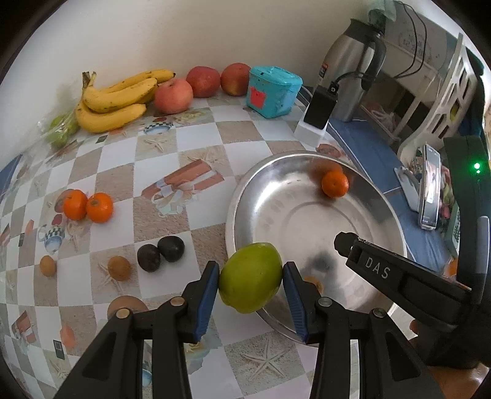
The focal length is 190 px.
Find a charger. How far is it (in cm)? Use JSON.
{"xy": [319, 110], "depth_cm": 25.0}
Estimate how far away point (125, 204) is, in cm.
19.8
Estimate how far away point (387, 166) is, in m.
0.322
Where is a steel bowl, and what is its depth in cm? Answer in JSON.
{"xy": [242, 196], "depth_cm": 19.1}
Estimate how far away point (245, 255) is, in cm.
11.4
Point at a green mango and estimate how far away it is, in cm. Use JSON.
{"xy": [250, 281], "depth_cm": 10.4}
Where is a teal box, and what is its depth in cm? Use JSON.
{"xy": [272, 91], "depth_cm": 26.5}
